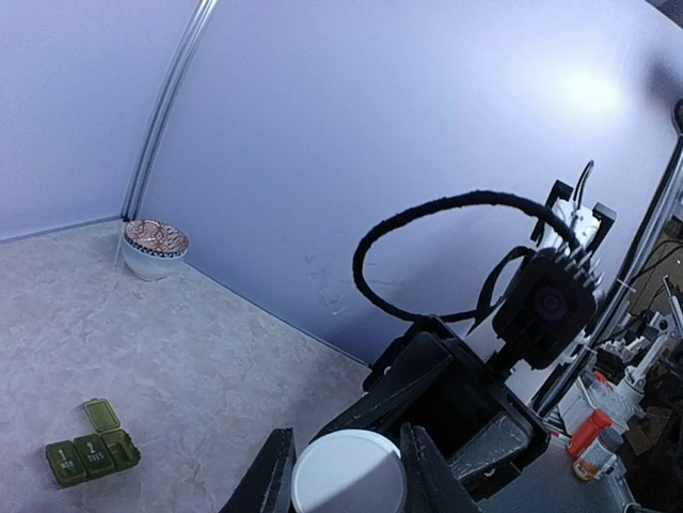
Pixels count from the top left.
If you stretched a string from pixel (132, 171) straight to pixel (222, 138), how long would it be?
About 235mm.
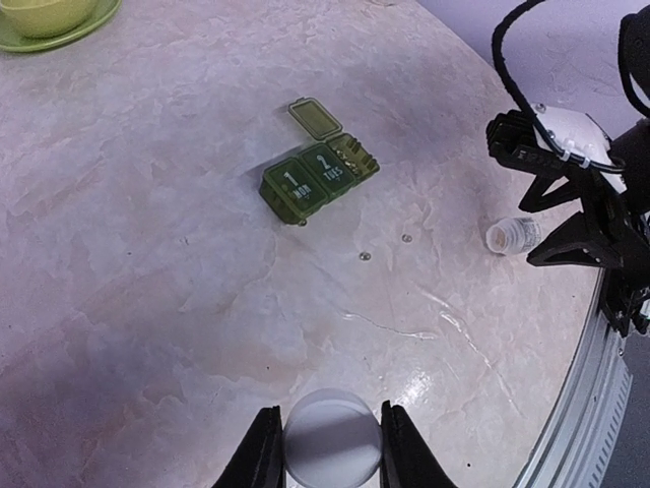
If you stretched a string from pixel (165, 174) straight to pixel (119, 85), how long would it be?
About 102mm.
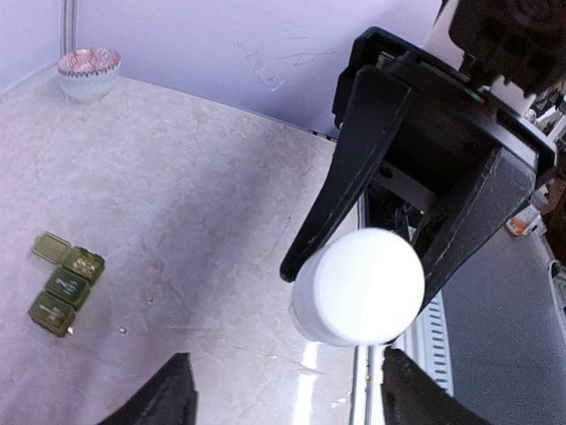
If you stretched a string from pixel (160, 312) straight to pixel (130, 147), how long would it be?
About 261mm.
